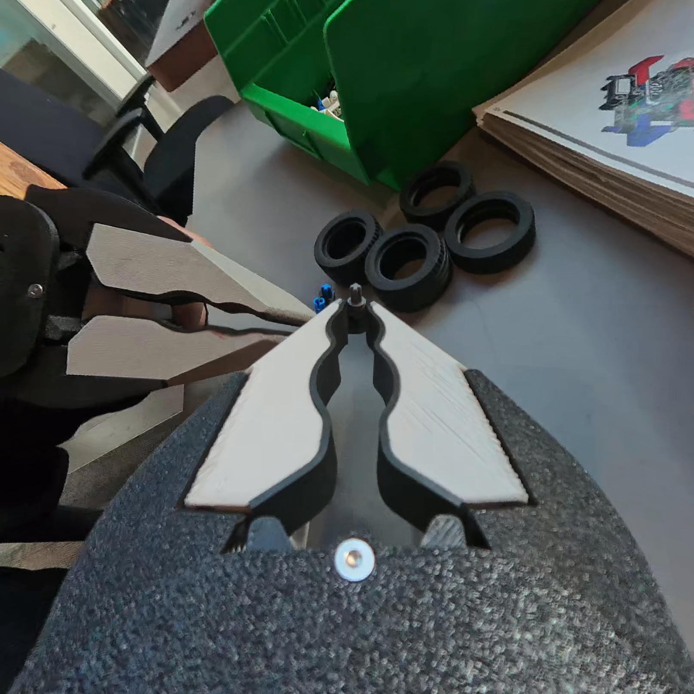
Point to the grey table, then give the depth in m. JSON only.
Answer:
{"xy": [591, 372], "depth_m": 0.133}

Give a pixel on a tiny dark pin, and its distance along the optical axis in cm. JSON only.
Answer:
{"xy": [355, 298], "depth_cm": 13.9}

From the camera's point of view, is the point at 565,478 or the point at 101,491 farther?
the point at 101,491

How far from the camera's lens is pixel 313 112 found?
226mm

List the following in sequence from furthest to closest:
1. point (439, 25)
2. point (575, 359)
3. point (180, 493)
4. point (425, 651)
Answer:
point (439, 25), point (575, 359), point (180, 493), point (425, 651)

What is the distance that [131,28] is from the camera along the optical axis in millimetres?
4393

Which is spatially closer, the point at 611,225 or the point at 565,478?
the point at 565,478

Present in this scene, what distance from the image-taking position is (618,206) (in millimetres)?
145

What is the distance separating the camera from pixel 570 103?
164 mm

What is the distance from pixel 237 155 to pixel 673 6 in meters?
0.362

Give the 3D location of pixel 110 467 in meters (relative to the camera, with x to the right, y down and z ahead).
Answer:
(-0.918, 0.464, 1.393)

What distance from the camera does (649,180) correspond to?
12.5cm

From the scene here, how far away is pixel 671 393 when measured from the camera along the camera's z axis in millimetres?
118

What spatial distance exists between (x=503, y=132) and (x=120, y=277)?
0.205 metres

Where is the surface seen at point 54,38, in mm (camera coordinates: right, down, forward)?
(-2573, -2728, 3054)

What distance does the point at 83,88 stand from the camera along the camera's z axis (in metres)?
3.324

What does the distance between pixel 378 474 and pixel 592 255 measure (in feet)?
0.468

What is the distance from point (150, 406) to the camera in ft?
4.745

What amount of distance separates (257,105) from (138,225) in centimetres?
20.8
